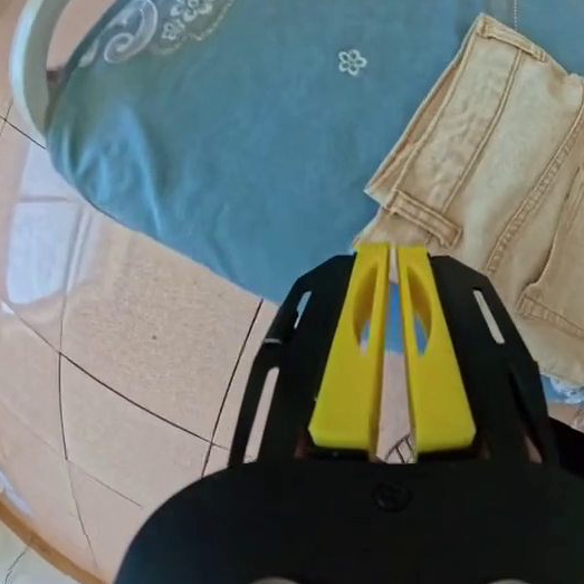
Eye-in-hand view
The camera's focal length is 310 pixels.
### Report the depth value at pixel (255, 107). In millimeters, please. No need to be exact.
229 mm.

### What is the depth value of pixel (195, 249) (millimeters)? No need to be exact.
277 mm.

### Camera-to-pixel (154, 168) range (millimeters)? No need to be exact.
246 mm.

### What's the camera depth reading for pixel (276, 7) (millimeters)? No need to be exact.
204 mm.

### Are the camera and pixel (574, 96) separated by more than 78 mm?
Yep.

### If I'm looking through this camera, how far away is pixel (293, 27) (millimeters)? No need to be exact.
207 mm.

